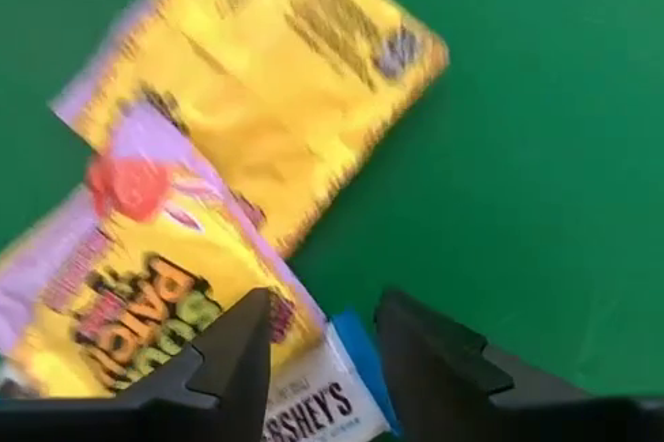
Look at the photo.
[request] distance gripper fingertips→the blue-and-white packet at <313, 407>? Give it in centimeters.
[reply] 2.6
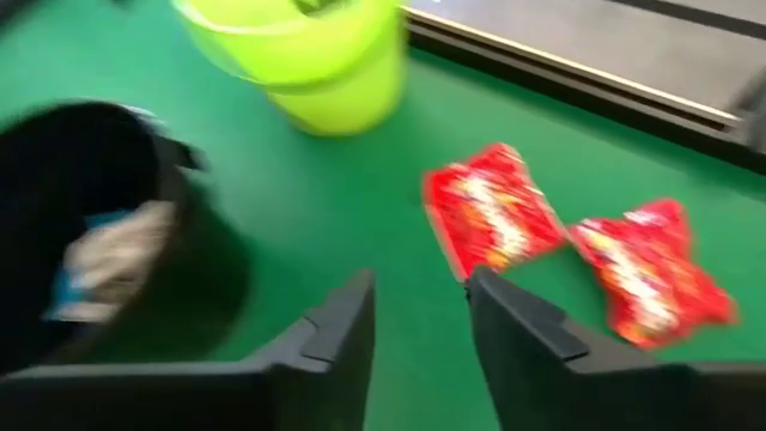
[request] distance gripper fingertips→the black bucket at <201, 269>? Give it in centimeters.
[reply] 14.2
